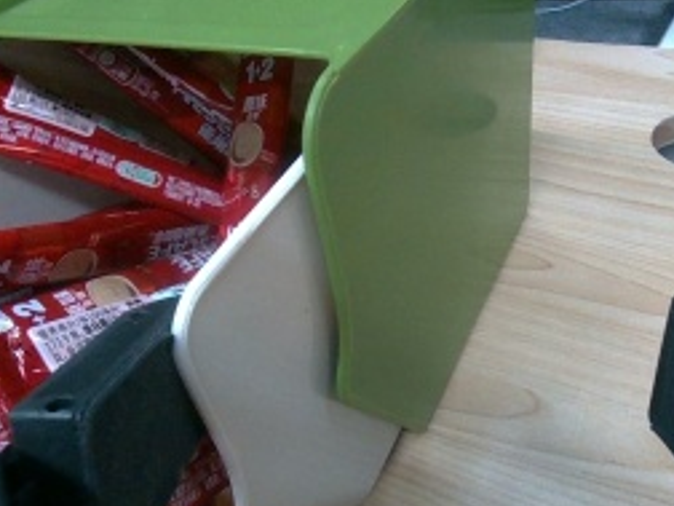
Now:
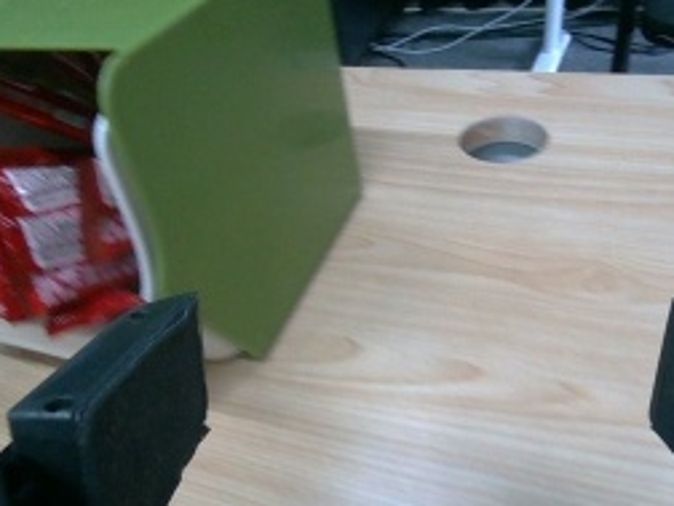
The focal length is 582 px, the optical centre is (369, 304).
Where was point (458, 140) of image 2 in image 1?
[650, 137]
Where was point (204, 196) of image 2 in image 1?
[401, 225]
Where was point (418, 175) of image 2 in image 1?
[603, 180]
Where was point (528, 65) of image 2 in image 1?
[660, 31]
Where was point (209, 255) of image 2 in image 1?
[396, 297]
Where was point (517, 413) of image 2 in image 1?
out of view
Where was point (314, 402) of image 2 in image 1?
[490, 473]
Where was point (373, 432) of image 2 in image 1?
out of view
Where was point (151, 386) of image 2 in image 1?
on the gripper
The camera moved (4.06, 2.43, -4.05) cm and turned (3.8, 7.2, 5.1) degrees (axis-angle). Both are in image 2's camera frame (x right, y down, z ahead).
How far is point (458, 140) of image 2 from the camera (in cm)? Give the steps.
Match in image 1: (650, 137)
Lens distortion: small
Without the rotation = (650, 137) rotated by (-3.8, -7.2, -5.1) degrees = (548, 166)
Parallax in x = 548 - 458 = 90 px
Pixels from centre = 548 - 369 = 179 px
Depth = (focal length * move right - pixels from centre * move ahead) / parallax = (582 * 4.06 - 179 * (-4.05)) / 90 = (2362.92 - (-724.95)) / 90 = 3087.87 / 90 = 34.3 cm
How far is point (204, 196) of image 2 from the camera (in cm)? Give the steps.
Match in image 1: (401, 225)
Lens distortion: small
Without the rotation = (401, 225) rotated by (-3.8, -7.2, -5.1) degrees = (322, 265)
Parallax in x = 322 - 204 = 118 px
Pixels from centre = 322 - 369 = -47 px
Depth = (focal length * move right - pixels from centre * move ahead) / parallax = (582 * 4.06 - (-47) * (-4.05)) / 118 = (2362.92 - 190.35) / 118 = 2172.57 / 118 = 18.4 cm
